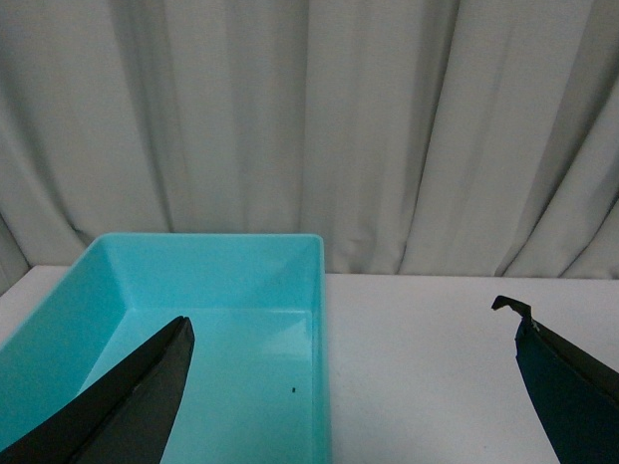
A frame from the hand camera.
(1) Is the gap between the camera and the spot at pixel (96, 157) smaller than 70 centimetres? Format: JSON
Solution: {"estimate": true}
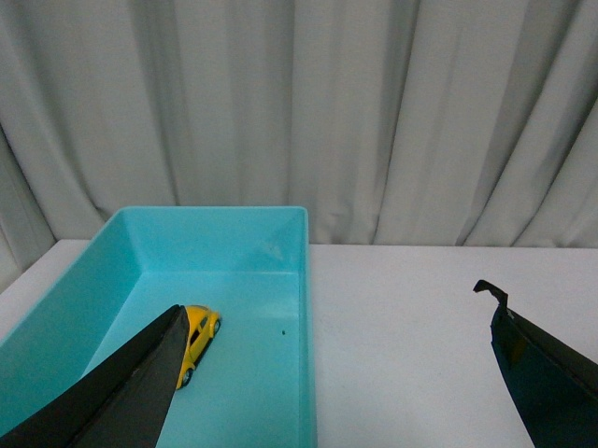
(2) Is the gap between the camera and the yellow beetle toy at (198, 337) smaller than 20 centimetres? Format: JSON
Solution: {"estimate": false}
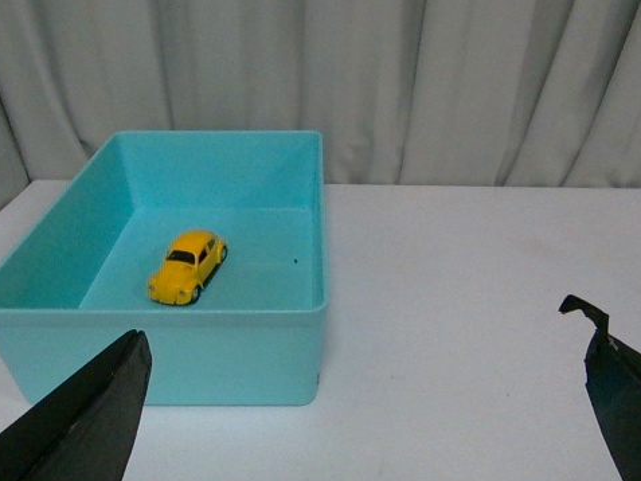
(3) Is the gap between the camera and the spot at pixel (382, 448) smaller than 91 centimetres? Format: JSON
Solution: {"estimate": true}
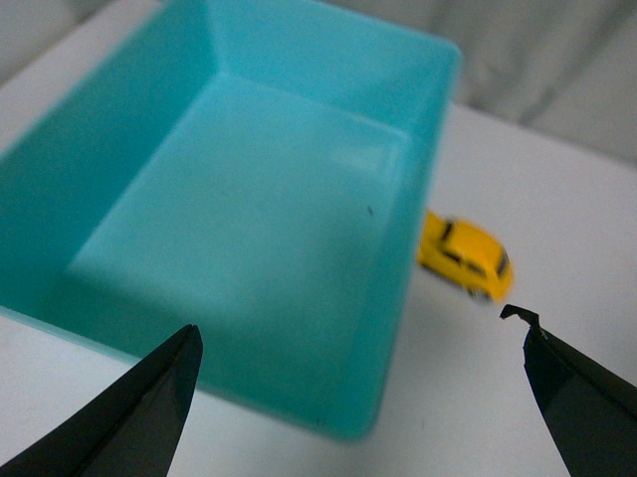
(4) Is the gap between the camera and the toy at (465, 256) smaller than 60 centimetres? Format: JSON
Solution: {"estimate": true}
